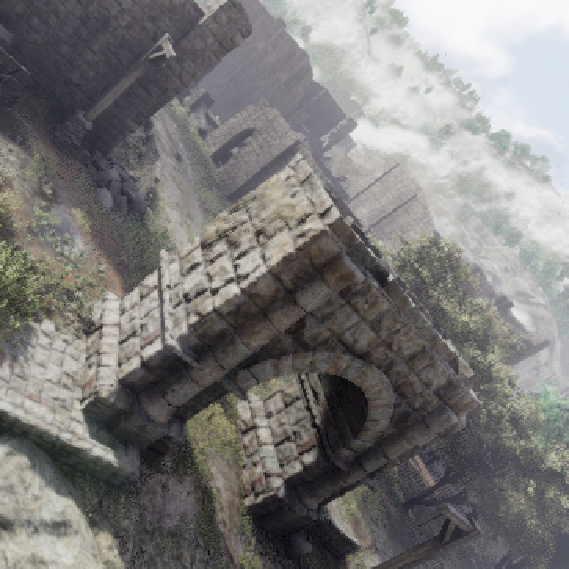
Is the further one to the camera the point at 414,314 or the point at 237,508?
the point at 237,508

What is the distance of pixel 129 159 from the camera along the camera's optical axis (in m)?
20.5

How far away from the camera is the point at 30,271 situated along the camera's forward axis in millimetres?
9210

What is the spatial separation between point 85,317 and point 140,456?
328cm

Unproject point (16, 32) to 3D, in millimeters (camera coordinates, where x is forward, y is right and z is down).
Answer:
(14056, -8188, -7724)

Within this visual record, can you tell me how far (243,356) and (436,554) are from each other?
7.28m

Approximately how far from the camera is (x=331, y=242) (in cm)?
867

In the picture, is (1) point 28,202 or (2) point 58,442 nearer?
(2) point 58,442

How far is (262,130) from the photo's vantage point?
33.8 metres

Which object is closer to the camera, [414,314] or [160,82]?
[414,314]

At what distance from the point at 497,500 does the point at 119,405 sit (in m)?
20.0

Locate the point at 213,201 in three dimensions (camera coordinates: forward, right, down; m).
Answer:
(28.28, -4.15, -4.85)

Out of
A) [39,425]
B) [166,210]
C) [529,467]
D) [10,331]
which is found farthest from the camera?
[529,467]

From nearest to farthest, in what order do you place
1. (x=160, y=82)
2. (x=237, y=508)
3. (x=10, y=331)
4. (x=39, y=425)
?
1. (x=39, y=425)
2. (x=10, y=331)
3. (x=237, y=508)
4. (x=160, y=82)

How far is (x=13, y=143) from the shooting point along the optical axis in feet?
40.4

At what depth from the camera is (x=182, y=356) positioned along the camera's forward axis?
918 cm

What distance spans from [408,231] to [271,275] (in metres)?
41.9

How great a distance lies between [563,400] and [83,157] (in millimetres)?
34778

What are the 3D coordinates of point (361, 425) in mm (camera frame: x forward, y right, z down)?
(12210, 1717, 3240)

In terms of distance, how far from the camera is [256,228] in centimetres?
971

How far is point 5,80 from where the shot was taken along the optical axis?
502 inches

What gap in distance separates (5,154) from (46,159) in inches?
67.8

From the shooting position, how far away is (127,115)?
16.6 meters
